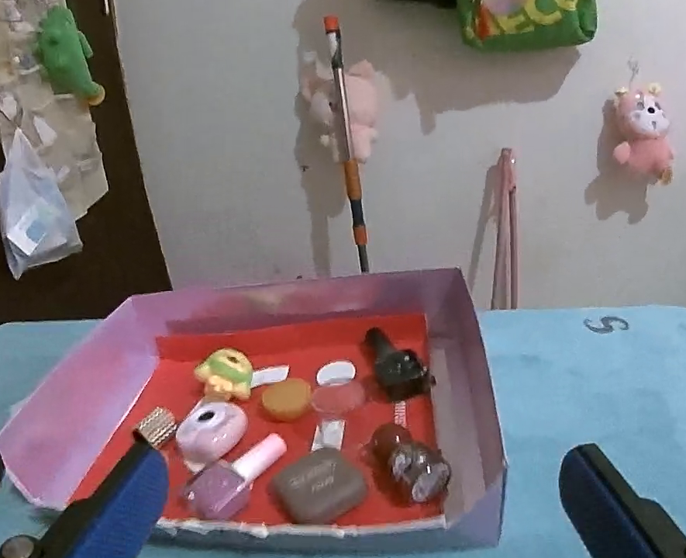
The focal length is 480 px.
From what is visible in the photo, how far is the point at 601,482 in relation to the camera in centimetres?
8.1

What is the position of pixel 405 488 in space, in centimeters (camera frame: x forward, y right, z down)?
(24.4, 3.4, 11.6)

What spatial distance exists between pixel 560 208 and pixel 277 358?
1013mm

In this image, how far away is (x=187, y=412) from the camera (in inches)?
14.25

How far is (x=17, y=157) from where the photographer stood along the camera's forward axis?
0.837 meters

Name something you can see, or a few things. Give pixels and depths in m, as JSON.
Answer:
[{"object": "glittery cylinder", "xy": [155, 425], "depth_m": 0.317}, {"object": "lilac round case", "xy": [210, 434], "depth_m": 0.300}, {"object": "grey-brown case", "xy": [318, 484], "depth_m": 0.254}, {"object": "purple nail polish bottle", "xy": [226, 484], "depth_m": 0.258}, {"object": "dark red bottle", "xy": [407, 459], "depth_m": 0.250}, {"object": "yellow-green toy", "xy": [226, 373], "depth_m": 0.355}]

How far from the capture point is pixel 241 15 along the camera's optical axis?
1.119 m

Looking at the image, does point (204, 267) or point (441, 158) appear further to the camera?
point (204, 267)

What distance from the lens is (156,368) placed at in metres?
0.428

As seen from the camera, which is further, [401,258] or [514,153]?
[401,258]

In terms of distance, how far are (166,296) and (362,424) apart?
0.223 metres

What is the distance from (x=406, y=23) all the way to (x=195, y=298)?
3.115 ft

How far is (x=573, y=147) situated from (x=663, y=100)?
0.294m

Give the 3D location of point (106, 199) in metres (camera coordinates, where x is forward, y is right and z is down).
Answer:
(1.214, -0.667, -0.233)

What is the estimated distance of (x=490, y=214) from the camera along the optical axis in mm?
1214

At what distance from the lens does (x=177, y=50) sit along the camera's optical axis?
1.192 metres

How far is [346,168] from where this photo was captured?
110.5cm

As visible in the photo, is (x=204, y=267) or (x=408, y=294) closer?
(x=408, y=294)
